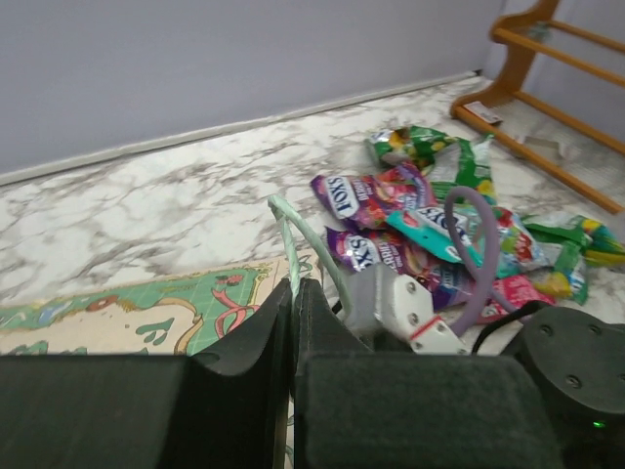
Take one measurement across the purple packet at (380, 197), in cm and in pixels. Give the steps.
Real size ≈ 14.4 cm
Opposite edges: (324, 206), (431, 189)
Size in the image = sqrt((431 - 324)^2 + (206 - 189)^2) = 108 px
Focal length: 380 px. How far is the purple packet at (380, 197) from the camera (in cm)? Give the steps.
Depth = focal length * real size / size in the image = 380 * 14.4 / 108 = 50.7 cm
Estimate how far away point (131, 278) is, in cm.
44.2
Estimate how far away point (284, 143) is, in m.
0.652
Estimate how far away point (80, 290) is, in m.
0.426
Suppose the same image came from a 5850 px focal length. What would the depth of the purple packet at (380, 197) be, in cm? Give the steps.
Depth = focal length * real size / size in the image = 5850 * 14.4 / 108 = 780.0 cm
